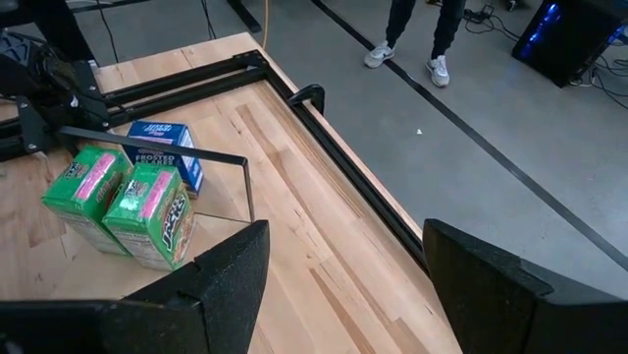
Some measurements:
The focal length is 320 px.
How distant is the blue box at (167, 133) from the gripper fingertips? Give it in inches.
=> 14.7
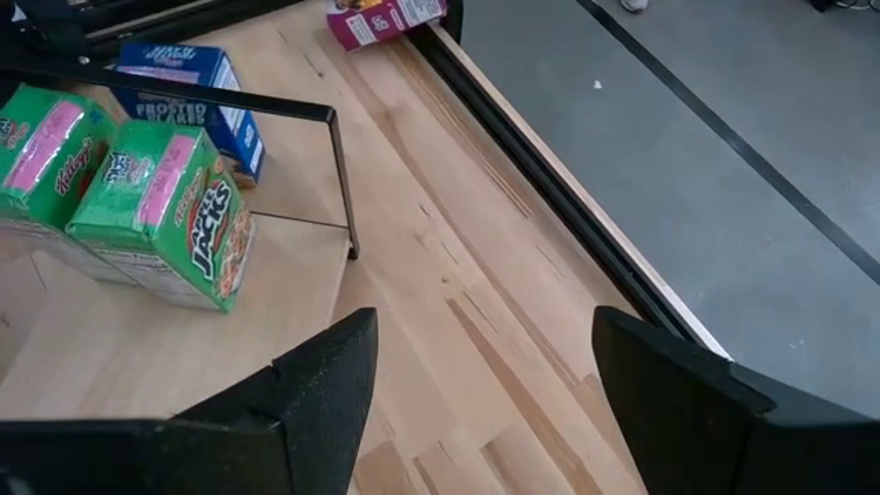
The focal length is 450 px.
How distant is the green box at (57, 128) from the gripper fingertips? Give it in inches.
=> 10.3
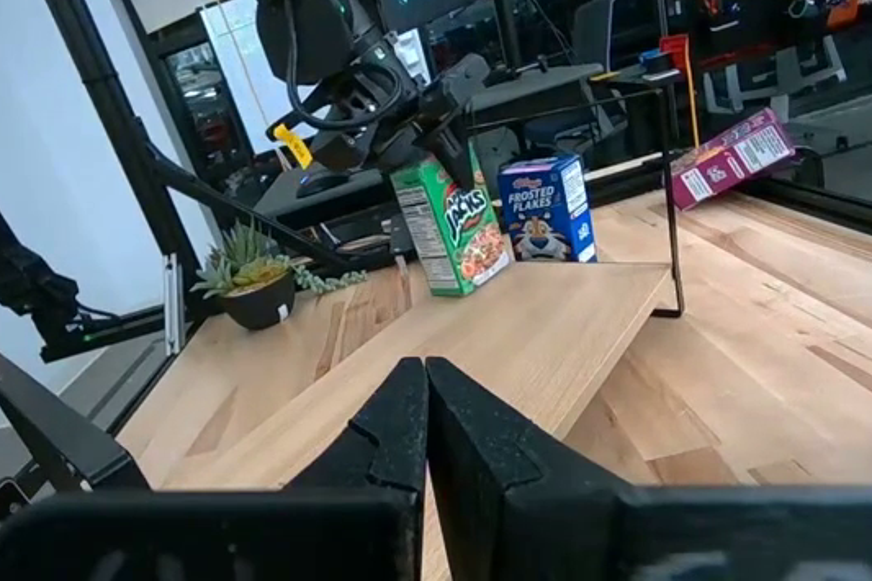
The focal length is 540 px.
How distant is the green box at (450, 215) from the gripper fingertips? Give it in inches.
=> 14.6
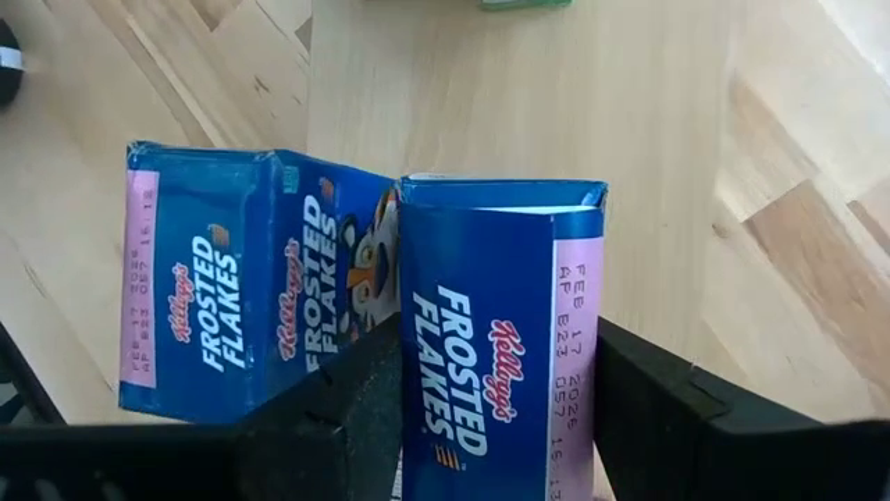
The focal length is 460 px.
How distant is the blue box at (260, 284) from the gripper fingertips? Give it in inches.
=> 2.3
